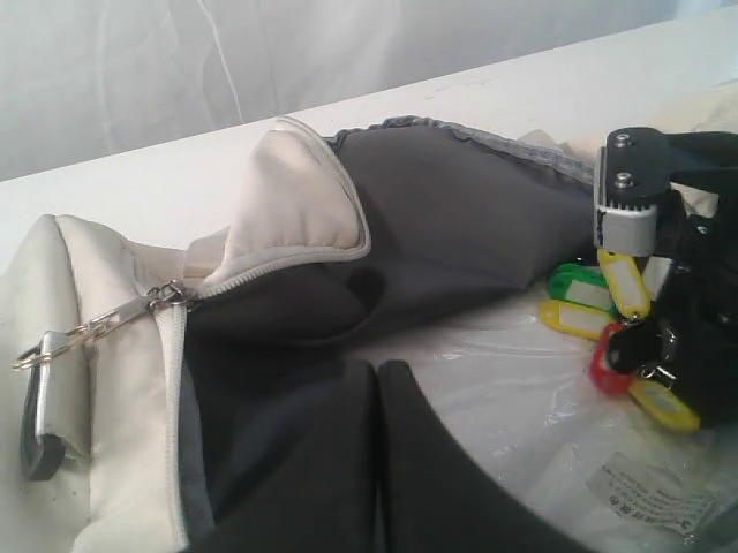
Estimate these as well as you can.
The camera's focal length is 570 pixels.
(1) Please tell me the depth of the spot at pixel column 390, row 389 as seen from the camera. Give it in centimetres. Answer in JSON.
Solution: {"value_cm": 10.0}
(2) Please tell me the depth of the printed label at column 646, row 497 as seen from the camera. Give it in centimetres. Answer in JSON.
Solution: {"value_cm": 24.4}
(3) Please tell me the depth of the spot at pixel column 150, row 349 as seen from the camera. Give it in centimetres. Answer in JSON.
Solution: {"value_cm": 16.3}
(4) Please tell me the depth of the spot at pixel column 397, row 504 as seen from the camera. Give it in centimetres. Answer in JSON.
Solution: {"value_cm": 6.9}
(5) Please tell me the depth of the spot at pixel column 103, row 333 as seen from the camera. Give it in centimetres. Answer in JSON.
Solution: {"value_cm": 16.9}
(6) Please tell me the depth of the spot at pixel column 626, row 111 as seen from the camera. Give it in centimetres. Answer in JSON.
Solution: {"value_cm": 59.3}
